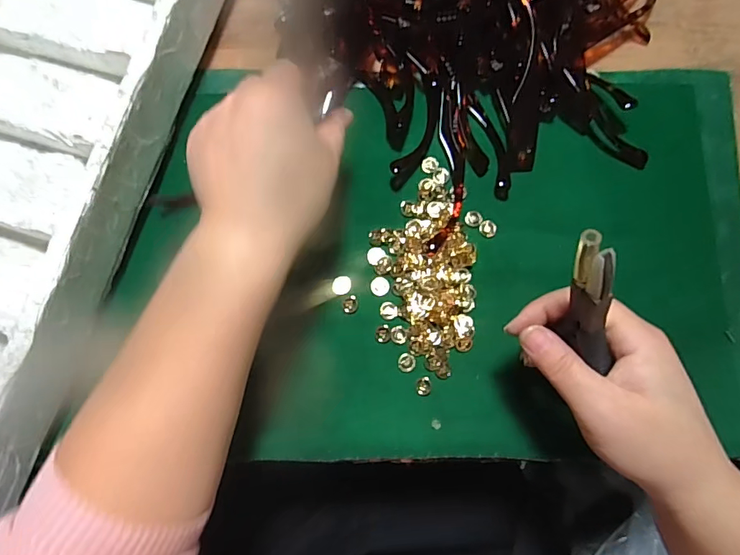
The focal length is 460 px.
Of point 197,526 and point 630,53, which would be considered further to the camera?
point 630,53

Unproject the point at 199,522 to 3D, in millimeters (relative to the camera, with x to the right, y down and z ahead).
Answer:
(-90, 129, 231)

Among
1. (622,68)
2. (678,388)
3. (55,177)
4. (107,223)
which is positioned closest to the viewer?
(678,388)

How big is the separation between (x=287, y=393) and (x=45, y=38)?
1.019 ft

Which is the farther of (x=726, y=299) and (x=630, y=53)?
(x=630, y=53)

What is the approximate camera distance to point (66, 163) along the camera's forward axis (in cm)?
33.8

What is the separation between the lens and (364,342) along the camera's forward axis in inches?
12.71

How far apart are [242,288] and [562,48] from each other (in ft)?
0.972

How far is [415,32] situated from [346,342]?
0.764ft

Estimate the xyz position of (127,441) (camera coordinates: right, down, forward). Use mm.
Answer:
(-112, 76, 204)

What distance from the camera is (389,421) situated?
310mm

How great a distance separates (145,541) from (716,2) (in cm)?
54.6

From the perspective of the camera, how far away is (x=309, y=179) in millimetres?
244

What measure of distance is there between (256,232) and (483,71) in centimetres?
23.5

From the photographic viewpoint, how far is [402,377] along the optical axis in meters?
0.317

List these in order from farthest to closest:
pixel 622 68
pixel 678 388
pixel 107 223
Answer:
pixel 622 68 > pixel 107 223 > pixel 678 388

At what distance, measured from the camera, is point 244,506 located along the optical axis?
1.329ft

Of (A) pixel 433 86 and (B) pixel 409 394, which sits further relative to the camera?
(A) pixel 433 86

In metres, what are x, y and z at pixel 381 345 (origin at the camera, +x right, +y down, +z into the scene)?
(0.007, 0.048, 0.322)

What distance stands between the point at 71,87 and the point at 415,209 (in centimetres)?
27.9

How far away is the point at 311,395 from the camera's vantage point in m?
0.312

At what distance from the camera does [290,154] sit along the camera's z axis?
24.3 cm

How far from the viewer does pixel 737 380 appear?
325mm
